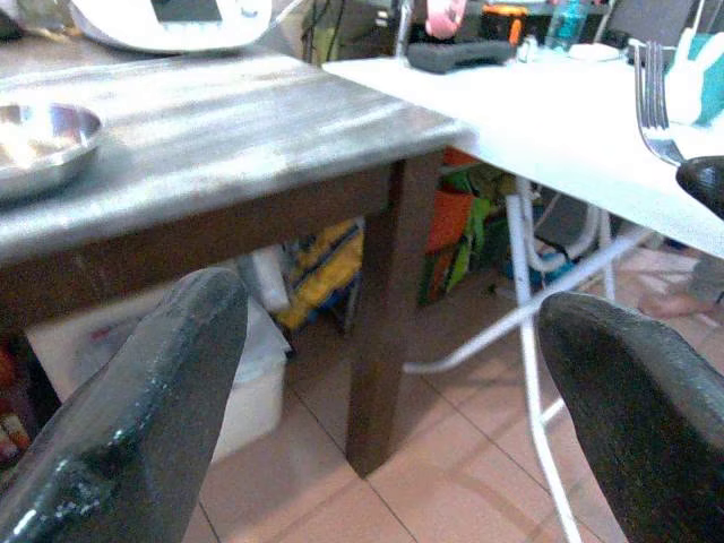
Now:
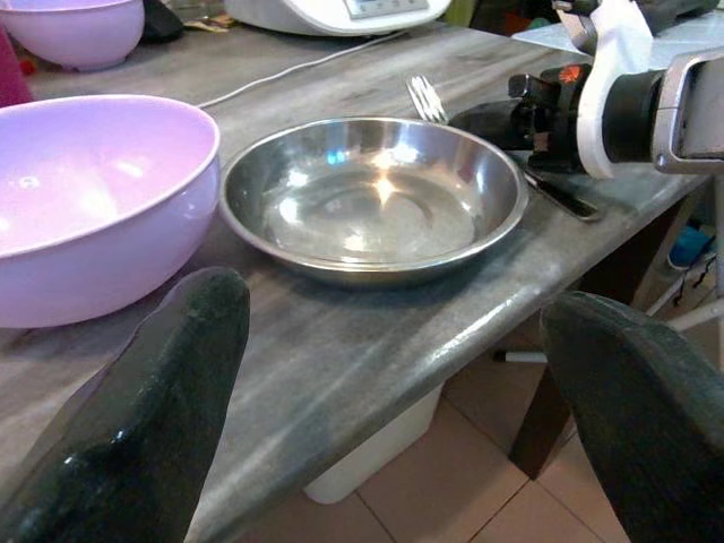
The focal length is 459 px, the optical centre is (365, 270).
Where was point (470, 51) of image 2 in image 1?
[256, 70]
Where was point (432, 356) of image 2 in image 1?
out of view
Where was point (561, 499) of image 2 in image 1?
[383, 496]
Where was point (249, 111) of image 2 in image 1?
[2, 97]
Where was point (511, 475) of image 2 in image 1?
[342, 472]
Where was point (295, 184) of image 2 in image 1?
out of view
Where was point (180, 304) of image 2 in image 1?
on the gripper
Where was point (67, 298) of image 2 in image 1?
out of view
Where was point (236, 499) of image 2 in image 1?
out of view
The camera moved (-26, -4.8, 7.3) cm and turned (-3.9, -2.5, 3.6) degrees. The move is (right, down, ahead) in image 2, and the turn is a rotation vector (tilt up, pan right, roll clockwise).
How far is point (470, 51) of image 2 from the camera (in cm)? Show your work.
In image 1: (256, 70)
Lens distortion: small
Without the rotation = (256, 70) rotated by (3.9, 2.5, -3.6) degrees = (260, 41)
Parallax in x = 260 − 470 = -210 px
Pixels from centre = 260 − 365 = -105 px
Depth = (focal length × move right − pixels from centre × move ahead) / parallax = (459 × (-26) − (-105) × 7.3) / (-210) = (-11934 − (-766.5)) / (-210) = -11167.5 / (-210) = 53.2 cm
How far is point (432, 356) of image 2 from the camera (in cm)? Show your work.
In image 1: out of view, so can't triangulate
Depth ≈ 18.9 cm
